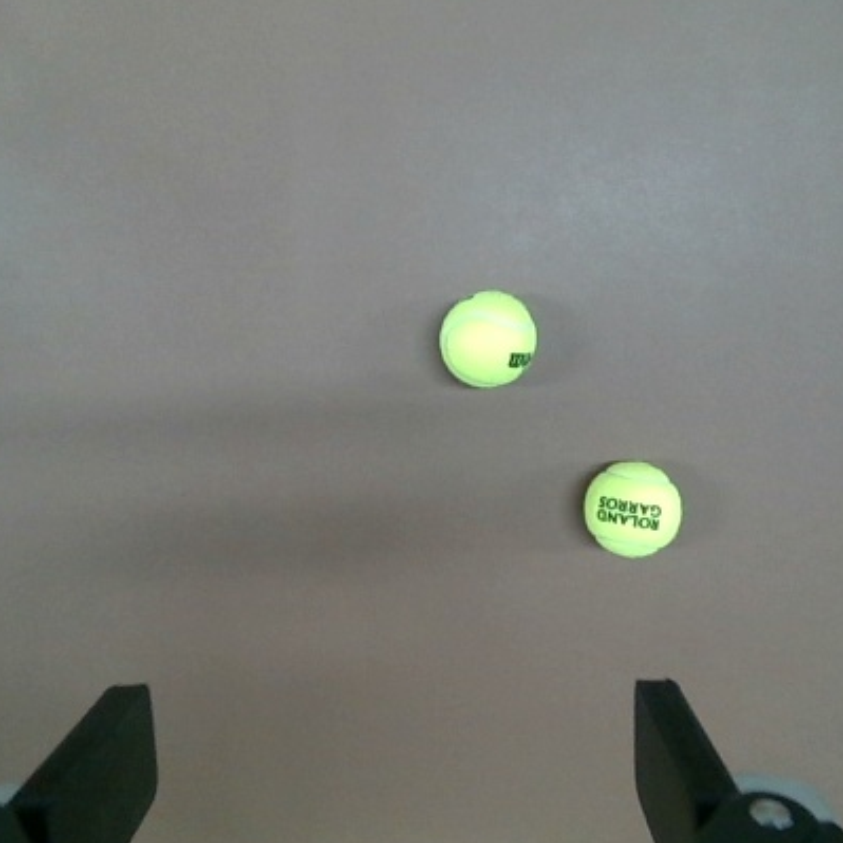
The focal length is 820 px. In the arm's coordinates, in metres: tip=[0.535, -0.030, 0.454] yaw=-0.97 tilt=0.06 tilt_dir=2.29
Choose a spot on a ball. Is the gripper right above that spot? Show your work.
Ball: pixel (489, 332)
Where the gripper would land: (467, 402)
Offset right in the picture ≈ 0.017 m
Offset up in the picture ≈ 0.055 m
Picture right, in the arm's axes = (cos(yaw), sin(yaw)) = (cos(-0.97), sin(-0.97)) = (0.565, -0.825)
Picture up, in the arm's axes = (-sin(yaw), cos(yaw)) = (0.825, 0.565)
Move = offset right × picture right + offset up × picture up = 0.017 × (0.565, -0.825) + 0.055 × (0.825, 0.565) = (0.055, 0.017) m
Goal = tip + move = (0.535, -0.030) + (0.055, 0.017) = (0.590, -0.013) m
Length of the move = √(0.055² + 0.017²) = 0.058 m
Lined up (within 0.02 m)? 0.058 ≥ 0.02, so no
